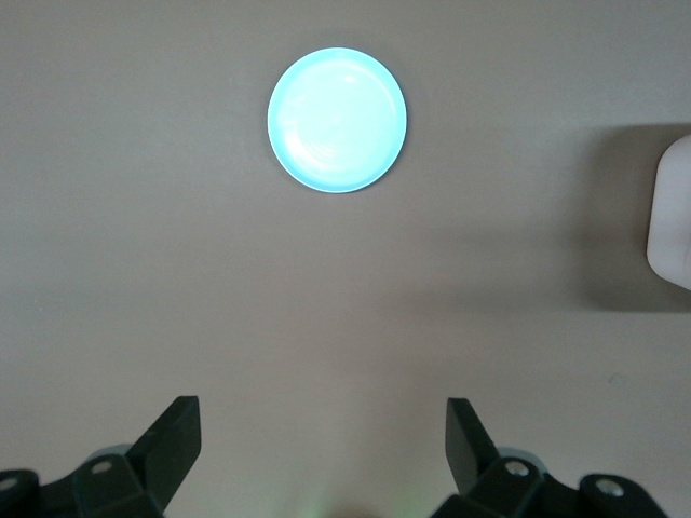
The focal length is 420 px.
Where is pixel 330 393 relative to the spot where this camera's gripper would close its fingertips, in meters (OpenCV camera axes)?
(-0.018, 0.139, 0.484)

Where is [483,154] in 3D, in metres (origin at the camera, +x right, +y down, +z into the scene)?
(0.183, -0.149, 0.570)

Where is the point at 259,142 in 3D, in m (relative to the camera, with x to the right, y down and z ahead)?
(-0.125, -0.169, 0.583)

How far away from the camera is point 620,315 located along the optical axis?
1.971 ft

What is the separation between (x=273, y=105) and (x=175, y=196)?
19.5 centimetres

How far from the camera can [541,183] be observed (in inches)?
22.55

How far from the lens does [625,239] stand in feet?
1.90

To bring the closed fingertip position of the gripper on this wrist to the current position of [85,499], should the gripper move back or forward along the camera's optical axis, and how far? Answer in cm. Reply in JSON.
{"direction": "back", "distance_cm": 7.1}

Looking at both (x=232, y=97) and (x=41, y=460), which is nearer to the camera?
(x=232, y=97)

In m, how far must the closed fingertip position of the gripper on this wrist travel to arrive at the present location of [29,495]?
0.09

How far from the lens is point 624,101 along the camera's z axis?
547 millimetres

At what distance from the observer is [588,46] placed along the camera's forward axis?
53.7 centimetres

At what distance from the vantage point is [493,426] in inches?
25.37

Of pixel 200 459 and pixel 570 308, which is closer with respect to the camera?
pixel 570 308

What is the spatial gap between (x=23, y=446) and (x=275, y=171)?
63.2 cm

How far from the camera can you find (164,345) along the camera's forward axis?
2.131 feet

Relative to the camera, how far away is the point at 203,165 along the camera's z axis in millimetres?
594

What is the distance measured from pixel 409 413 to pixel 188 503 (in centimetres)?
40.8

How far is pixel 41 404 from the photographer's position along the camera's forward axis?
0.68 metres

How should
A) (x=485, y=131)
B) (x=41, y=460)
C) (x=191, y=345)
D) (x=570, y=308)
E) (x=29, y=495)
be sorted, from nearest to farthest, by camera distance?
(x=29, y=495), (x=485, y=131), (x=570, y=308), (x=191, y=345), (x=41, y=460)

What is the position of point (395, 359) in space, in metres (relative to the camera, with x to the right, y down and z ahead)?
(0.071, 0.146, 0.632)

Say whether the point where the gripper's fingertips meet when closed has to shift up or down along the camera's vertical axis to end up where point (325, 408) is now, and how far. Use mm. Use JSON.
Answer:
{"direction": "down", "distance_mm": 165}

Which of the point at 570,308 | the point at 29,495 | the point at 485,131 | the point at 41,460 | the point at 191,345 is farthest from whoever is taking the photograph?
the point at 41,460

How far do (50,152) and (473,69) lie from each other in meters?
0.61

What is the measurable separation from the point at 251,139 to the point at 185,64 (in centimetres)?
13.4

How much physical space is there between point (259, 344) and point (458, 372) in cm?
30.5

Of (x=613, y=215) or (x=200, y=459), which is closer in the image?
(x=613, y=215)
